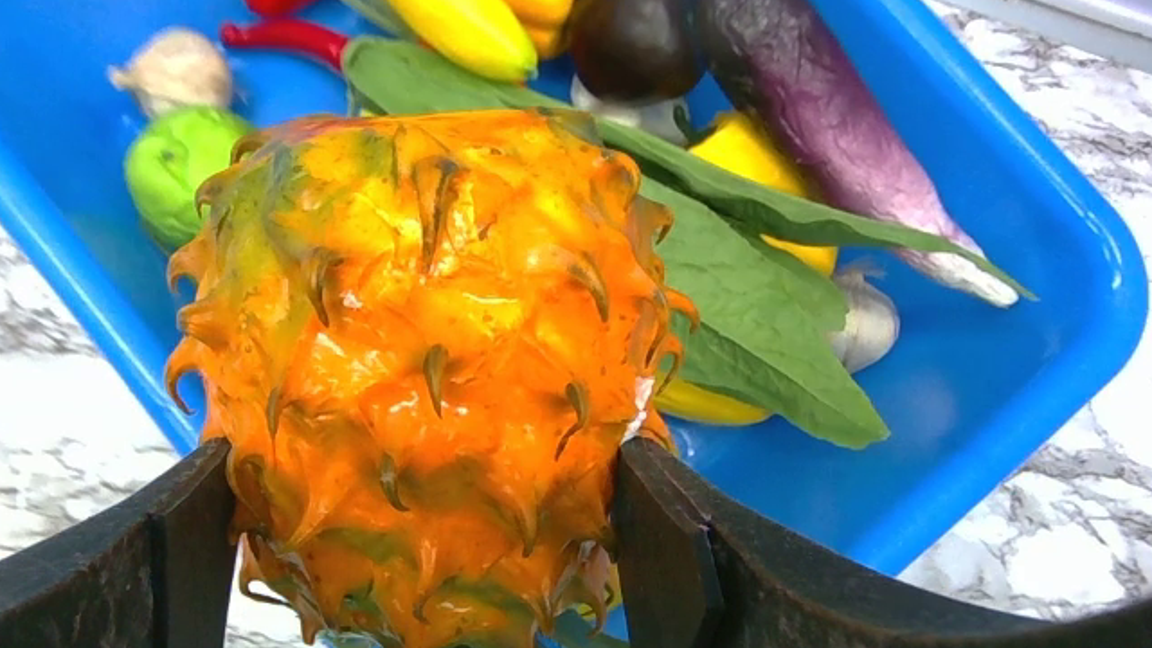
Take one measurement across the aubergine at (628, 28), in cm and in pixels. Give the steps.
True span ≈ 5.3 cm
Edge pixels: (566, 30), (693, 27)
Span in the image = sqrt((693 - 566)^2 + (30 - 27)^2) = 127 px
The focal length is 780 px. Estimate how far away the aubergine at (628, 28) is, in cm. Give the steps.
Depth = focal length * true span / span in the image = 780 * 5.3 / 127 = 32.6 cm
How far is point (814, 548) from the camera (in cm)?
9.1
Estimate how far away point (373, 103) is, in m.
0.330
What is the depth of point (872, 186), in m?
0.295
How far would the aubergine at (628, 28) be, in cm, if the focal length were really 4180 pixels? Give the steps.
Depth = focal length * true span / span in the image = 4180 * 5.3 / 127 = 174.4 cm
